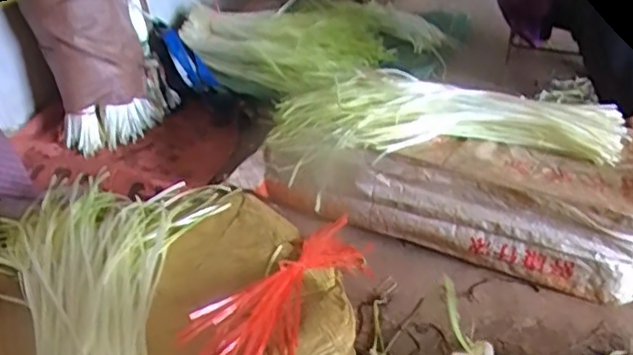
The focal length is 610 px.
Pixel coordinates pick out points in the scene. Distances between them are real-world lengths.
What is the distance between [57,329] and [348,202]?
50.6cm

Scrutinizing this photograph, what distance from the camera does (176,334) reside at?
70.1 cm

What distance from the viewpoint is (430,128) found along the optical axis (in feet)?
3.47

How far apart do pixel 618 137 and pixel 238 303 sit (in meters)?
0.71

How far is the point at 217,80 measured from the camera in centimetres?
159.3

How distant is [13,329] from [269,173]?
520 millimetres

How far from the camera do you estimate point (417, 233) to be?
1027 millimetres

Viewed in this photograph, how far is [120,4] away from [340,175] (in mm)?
636

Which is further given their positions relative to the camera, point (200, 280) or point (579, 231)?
point (579, 231)

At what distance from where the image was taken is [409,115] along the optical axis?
3.445 ft

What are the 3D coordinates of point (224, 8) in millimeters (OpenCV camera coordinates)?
(-293, -539, 1936)

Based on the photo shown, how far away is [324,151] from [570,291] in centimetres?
46.1

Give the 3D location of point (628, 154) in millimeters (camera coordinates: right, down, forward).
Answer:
(521, -38, 1015)

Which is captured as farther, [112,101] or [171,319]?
[112,101]

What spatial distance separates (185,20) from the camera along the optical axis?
184.3 cm

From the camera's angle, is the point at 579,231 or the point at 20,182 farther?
the point at 20,182

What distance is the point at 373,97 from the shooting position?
108.0cm

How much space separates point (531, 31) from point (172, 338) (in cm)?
106.6

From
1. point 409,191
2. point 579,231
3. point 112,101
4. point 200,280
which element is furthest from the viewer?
point 112,101

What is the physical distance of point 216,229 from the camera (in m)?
0.90

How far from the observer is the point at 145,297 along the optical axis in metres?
0.77

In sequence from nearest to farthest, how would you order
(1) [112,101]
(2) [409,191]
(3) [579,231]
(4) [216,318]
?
(4) [216,318] < (3) [579,231] < (2) [409,191] < (1) [112,101]

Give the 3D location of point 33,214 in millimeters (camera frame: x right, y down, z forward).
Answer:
(-426, 55, 910)
